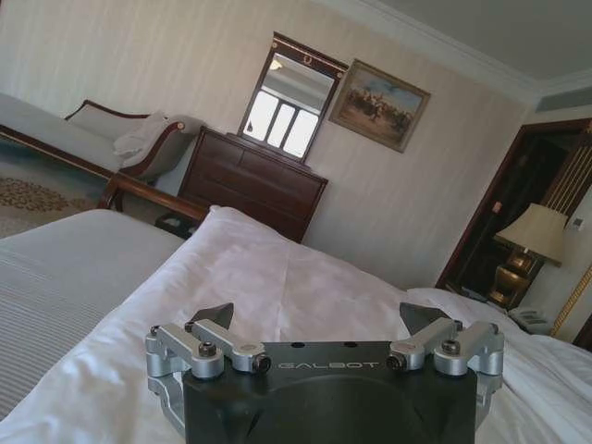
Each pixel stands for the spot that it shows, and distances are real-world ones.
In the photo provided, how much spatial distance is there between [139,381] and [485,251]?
3711 millimetres

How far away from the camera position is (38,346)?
2.396 feet

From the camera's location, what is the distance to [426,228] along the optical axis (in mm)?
3745

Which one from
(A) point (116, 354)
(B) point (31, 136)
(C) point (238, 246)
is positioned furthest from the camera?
(B) point (31, 136)

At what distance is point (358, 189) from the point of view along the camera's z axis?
3.65 meters

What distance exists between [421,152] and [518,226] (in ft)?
4.57

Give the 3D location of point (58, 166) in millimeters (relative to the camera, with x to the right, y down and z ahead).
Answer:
(-2099, -529, 3187)

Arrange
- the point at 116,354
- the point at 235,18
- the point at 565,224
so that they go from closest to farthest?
the point at 116,354, the point at 565,224, the point at 235,18

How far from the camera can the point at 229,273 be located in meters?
1.03

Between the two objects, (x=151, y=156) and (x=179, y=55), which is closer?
(x=151, y=156)

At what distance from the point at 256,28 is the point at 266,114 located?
76.8cm

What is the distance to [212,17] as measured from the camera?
3.29 m

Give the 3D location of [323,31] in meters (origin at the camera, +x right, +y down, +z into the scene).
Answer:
(0.238, -1.795, 3.339)

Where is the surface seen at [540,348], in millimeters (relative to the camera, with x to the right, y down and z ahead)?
(959, 478, 1428)

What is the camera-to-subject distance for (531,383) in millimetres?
1075

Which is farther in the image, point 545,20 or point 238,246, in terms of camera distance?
point 545,20

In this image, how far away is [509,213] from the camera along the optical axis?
3.46 m

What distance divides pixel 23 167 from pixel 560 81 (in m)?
4.54

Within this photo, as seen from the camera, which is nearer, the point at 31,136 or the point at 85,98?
the point at 31,136

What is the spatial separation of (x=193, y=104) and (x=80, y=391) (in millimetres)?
3362

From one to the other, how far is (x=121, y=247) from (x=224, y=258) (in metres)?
0.43

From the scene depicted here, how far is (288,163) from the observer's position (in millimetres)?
3114

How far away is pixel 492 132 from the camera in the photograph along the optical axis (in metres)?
3.56
